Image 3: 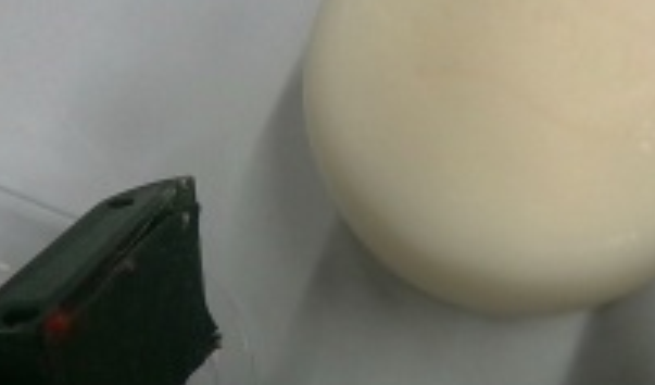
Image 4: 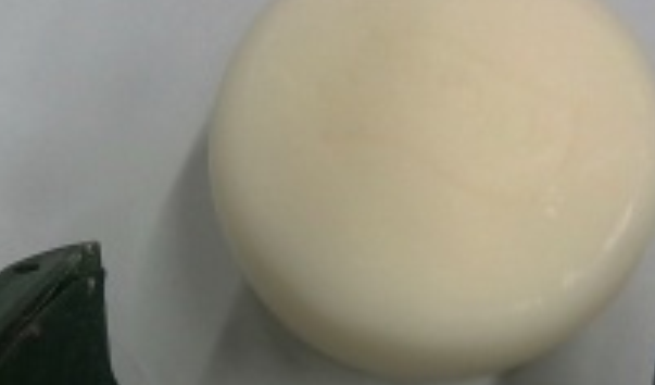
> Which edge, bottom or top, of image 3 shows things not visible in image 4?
bottom
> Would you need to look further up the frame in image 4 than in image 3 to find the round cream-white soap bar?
no
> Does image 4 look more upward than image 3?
yes
